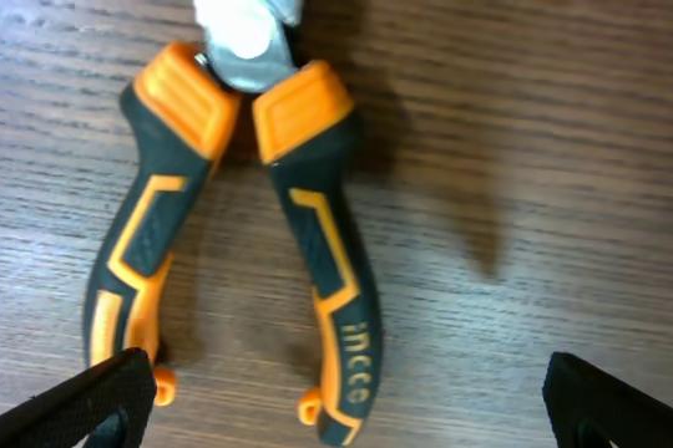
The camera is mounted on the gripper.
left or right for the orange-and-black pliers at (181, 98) Left!
